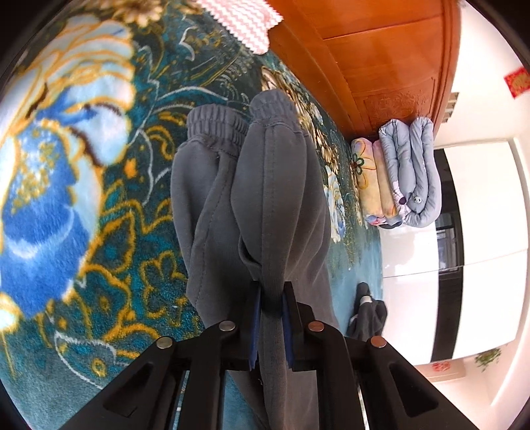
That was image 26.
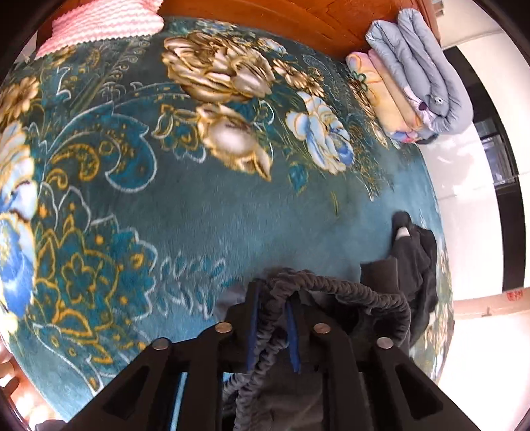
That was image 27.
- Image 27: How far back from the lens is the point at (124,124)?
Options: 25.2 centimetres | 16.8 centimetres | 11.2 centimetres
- 16.8 centimetres
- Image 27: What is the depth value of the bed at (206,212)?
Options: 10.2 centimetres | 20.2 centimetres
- 20.2 centimetres
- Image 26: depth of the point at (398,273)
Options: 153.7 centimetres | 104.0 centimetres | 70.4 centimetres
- 153.7 centimetres
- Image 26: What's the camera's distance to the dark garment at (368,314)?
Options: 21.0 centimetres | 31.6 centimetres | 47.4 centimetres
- 47.4 centimetres
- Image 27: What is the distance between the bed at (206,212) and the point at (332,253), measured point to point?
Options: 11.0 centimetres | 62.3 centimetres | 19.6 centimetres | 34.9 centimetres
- 19.6 centimetres
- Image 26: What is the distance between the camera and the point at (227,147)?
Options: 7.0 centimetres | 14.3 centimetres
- 14.3 centimetres
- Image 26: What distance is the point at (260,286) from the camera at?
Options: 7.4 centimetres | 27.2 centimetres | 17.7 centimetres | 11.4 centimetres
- 11.4 centimetres
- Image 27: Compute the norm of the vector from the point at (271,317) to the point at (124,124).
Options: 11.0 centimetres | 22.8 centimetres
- 22.8 centimetres
